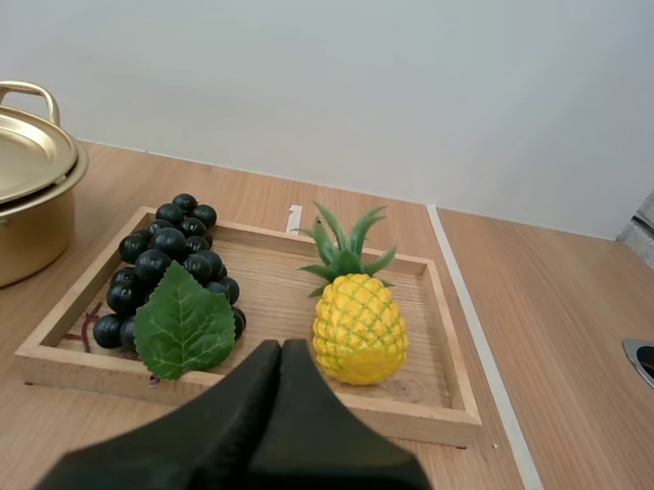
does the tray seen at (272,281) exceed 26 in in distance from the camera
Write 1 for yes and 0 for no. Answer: 0
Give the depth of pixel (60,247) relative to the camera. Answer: 11.6 in
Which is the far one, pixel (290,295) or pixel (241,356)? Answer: Pixel (290,295)
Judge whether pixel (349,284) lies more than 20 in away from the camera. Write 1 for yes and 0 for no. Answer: 0
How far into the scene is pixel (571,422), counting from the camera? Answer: 10.7 in
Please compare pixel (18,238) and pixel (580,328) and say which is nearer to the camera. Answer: Pixel (18,238)
